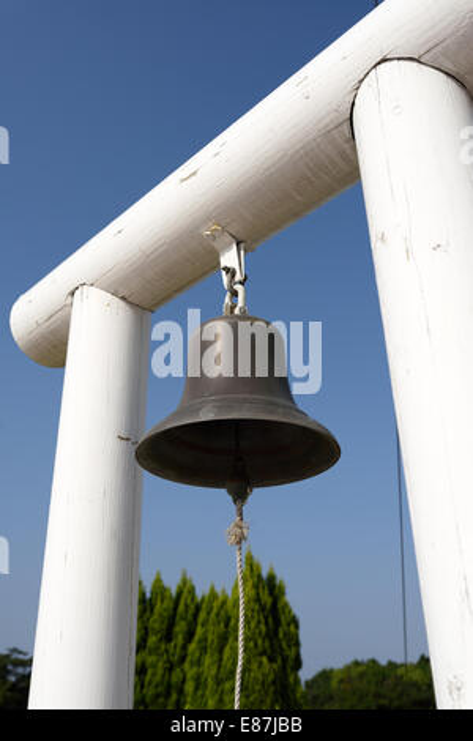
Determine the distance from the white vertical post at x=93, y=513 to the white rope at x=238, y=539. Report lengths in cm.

34.0 centimeters.

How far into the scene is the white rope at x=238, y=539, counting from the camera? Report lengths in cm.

183.1 centimeters.

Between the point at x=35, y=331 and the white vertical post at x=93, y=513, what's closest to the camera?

The white vertical post at x=93, y=513.

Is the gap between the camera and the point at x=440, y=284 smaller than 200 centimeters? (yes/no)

Yes.

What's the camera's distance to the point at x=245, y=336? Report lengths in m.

1.961 meters.

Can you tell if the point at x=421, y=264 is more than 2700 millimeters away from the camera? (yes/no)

No.

